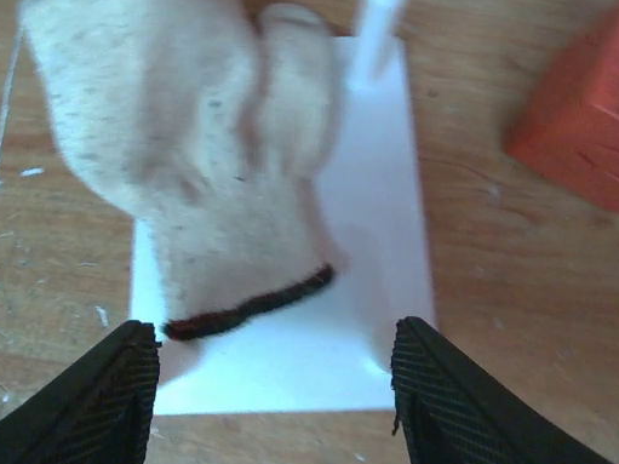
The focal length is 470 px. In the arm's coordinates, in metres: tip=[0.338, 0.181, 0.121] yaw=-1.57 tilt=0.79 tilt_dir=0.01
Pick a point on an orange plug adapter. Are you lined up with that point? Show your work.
Orange plug adapter: at (588, 130)
Going straight down, the gripper lands at: (280, 339)
Offset right in the image ~ 0.112 m
Offset up in the image ~ 0.072 m
Image right, in the arm's axes = (cos(yaw), sin(yaw)) = (cos(-1.57), sin(-1.57)) = (0.001, -1.000)
Image up, in the arm's axes = (-sin(yaw), cos(yaw)) = (1.000, 0.001)
Move = offset right * image right + offset up * image up = 0.112 * (0.001, -1.000) + 0.072 * (1.000, 0.001) = (0.072, -0.112) m
New position = tip + move = (0.338, 0.181) + (0.072, -0.112) = (0.410, 0.069) m
Distance to move = sqrt(0.072**2 + (-0.112)**2) = 0.133 m
Lined up (within 0.02 m)? 0.133 >= 0.02, so no
